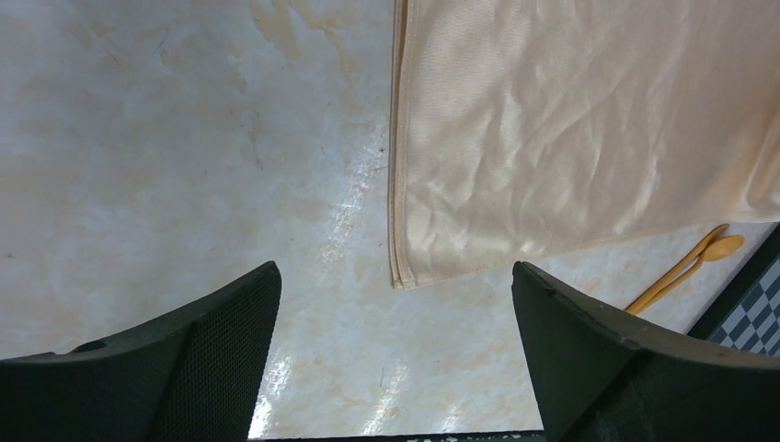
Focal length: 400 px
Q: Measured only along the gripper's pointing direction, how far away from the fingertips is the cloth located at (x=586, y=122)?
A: 160 millimeters
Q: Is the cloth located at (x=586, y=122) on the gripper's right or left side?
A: right
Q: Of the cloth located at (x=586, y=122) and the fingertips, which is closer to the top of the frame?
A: the cloth located at (x=586, y=122)
